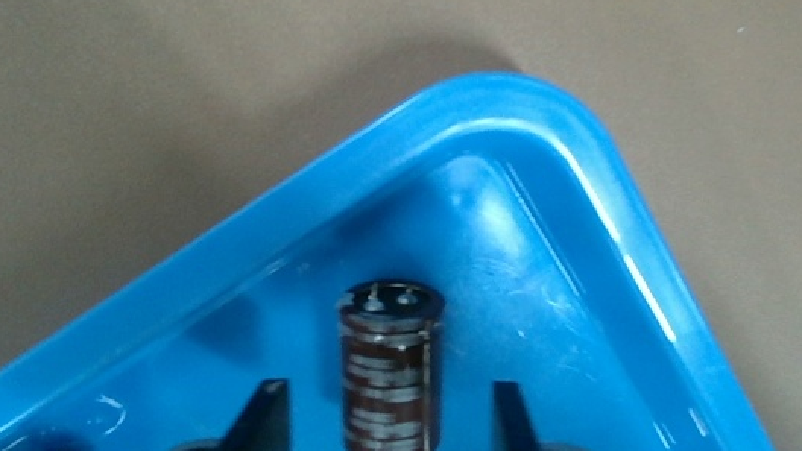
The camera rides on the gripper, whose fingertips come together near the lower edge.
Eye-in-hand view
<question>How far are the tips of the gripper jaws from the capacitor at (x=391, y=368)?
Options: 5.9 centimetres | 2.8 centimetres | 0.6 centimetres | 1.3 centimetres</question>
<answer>2.8 centimetres</answer>
